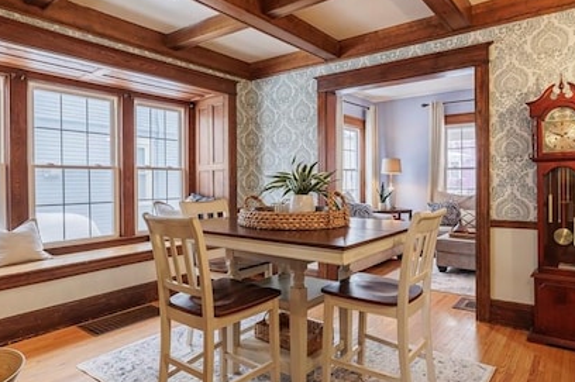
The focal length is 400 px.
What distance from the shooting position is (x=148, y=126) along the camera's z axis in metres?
4.64

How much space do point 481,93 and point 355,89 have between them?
129 cm

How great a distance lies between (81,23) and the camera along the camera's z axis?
10.9 feet

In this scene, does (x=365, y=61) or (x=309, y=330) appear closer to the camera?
(x=309, y=330)

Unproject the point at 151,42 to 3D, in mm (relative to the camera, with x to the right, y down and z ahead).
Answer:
(-1263, -1384, 3797)

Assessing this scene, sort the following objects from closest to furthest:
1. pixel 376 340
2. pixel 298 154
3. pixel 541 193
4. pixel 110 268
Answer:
pixel 376 340
pixel 541 193
pixel 110 268
pixel 298 154

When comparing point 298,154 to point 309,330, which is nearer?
point 309,330

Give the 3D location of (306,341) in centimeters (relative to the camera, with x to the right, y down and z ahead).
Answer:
(11, 81, 217)

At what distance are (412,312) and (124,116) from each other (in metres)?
3.64

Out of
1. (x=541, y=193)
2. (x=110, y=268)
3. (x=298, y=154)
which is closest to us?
(x=541, y=193)

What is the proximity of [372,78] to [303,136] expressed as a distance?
3.21 feet

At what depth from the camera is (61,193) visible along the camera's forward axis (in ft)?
13.0

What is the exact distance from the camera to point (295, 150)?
450 cm

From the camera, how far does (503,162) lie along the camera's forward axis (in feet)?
10.3

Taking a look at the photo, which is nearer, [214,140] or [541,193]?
[541,193]

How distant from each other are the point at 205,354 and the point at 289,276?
0.98 metres

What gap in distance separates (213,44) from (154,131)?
1245 millimetres

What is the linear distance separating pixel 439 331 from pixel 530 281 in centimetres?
81

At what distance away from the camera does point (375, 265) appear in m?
5.25

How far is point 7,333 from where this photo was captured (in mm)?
3005

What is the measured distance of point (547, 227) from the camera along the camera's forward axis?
2.87 metres

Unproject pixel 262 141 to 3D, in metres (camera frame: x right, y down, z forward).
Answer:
(-0.28, -0.59, 4.80)

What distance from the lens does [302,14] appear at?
3.45 m
